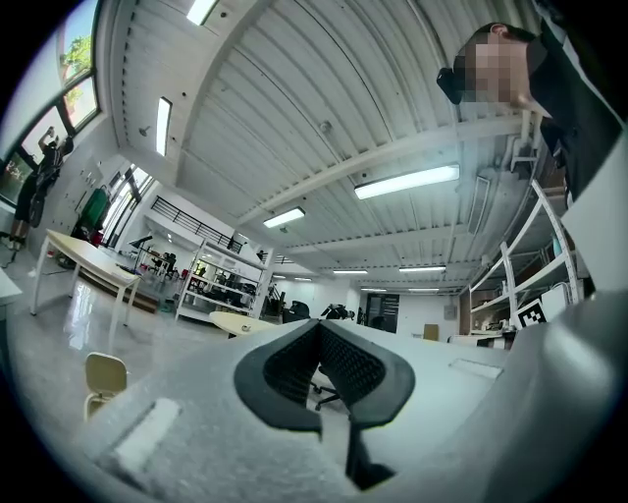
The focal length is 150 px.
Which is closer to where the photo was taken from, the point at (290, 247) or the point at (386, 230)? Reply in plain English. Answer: The point at (290, 247) and the point at (386, 230) differ in depth, and the closer of them is the point at (386, 230).
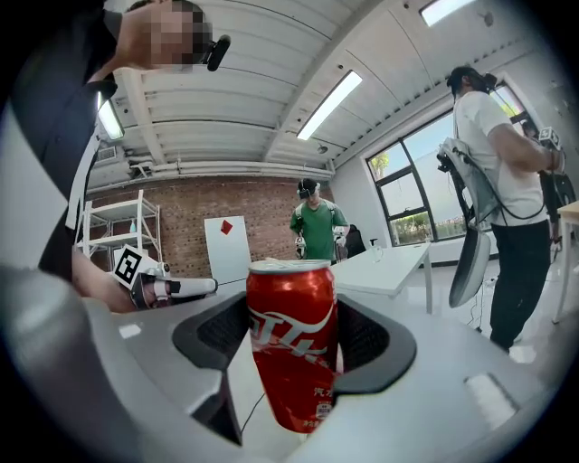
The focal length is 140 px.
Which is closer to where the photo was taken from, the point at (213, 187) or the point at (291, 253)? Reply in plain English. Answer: The point at (213, 187) and the point at (291, 253) differ in depth, and the closer of them is the point at (213, 187).
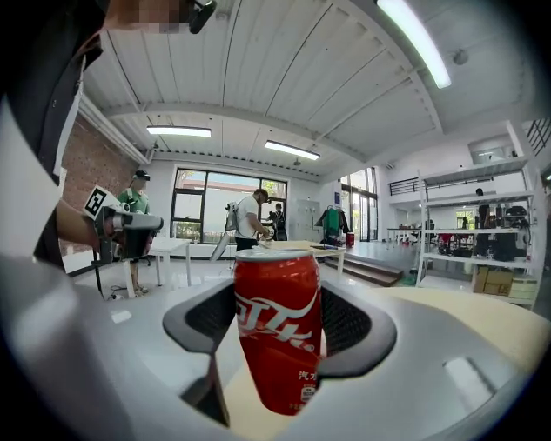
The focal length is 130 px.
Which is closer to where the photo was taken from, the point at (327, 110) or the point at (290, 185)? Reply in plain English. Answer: The point at (327, 110) and the point at (290, 185) differ in depth, and the closer of them is the point at (327, 110).
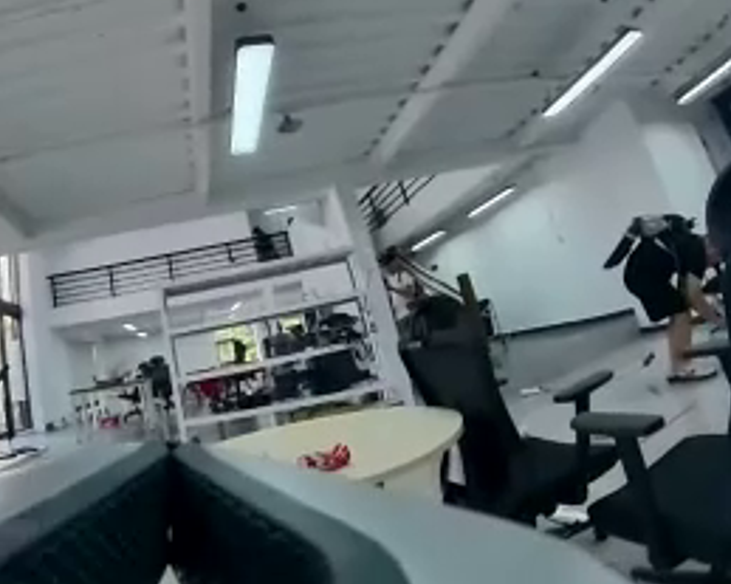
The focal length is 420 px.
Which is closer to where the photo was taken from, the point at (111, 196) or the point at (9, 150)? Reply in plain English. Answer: The point at (111, 196) and the point at (9, 150) differ in depth, and the closer of them is the point at (9, 150).
